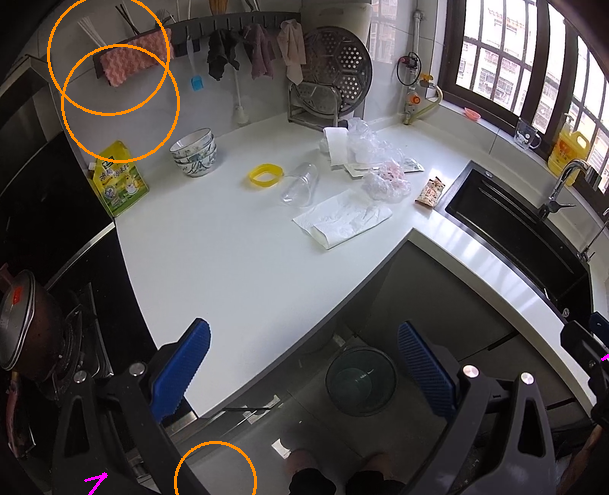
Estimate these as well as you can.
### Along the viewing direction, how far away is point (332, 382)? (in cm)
about 89.3 cm

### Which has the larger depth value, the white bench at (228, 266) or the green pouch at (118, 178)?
the green pouch

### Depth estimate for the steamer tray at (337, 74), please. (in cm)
about 52.1 cm

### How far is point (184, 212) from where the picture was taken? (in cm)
about 46.1 cm

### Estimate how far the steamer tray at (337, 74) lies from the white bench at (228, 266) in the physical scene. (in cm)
about 60.1 cm

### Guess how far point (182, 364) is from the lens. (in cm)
about 7.7 cm

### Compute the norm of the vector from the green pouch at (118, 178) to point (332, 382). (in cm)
about 105.7 cm

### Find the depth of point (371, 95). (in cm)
about 58.9 cm

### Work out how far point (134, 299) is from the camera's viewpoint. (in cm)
about 32.9 cm

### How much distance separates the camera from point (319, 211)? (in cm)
about 44.9 cm

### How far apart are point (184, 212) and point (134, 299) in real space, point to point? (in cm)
about 22.1 cm

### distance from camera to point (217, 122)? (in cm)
about 58.5 cm

